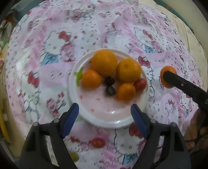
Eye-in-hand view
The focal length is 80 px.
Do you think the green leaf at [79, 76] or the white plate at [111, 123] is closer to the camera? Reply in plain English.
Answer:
the white plate
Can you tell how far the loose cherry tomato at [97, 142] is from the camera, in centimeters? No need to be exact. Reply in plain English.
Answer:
The depth is 14 centimeters.
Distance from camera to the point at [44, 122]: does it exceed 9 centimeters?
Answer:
Yes.
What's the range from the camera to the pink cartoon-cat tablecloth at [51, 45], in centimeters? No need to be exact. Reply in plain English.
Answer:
Approximately 18 centimeters.
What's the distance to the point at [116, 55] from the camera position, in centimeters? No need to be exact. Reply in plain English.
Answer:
The point at [116, 55] sits about 21 centimeters away.
